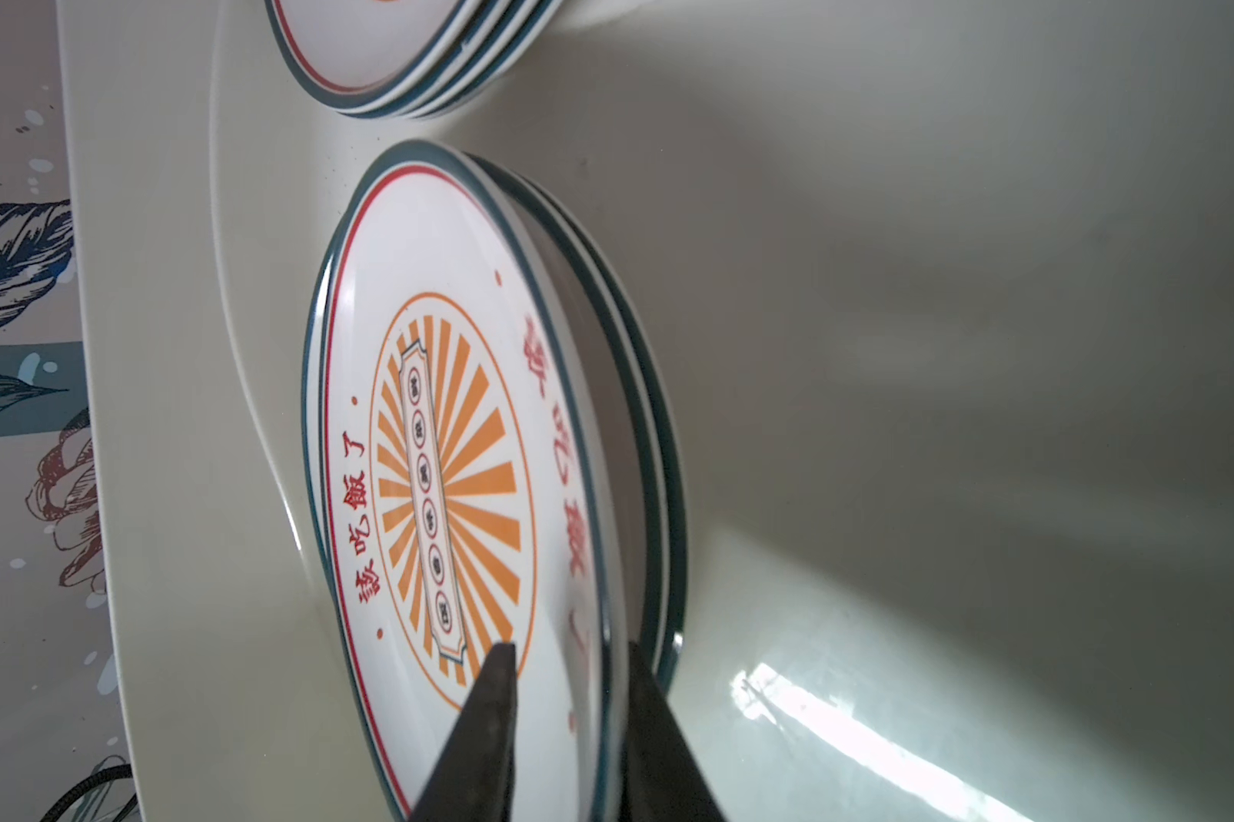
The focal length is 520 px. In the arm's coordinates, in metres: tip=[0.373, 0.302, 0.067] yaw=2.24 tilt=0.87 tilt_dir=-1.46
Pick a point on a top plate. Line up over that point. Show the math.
Top plate: pixel (451, 477)
Where the gripper would land: (682, 587)
Gap right in the image: about -0.066 m
Gap up in the image: about 0.018 m
Image right, in the arm's axes = (cos(yaw), sin(yaw)) = (cos(2.24), sin(2.24)) = (-0.620, 0.784)
Image up, in the arm's axes = (-sin(yaw), cos(yaw)) = (-0.784, -0.620)
Move = gap right * image right + gap up * image up = -0.066 * (-0.620, 0.784) + 0.018 * (-0.784, -0.620) = (0.027, -0.063) m
New position = tip + move = (0.373, 0.302) + (0.027, -0.063) = (0.400, 0.239) m
Length of the move = sqrt(0.027^2 + (-0.063)^2) = 0.069 m
Lined up to begin with (within 0.02 m)? 0.069 >= 0.02, so no
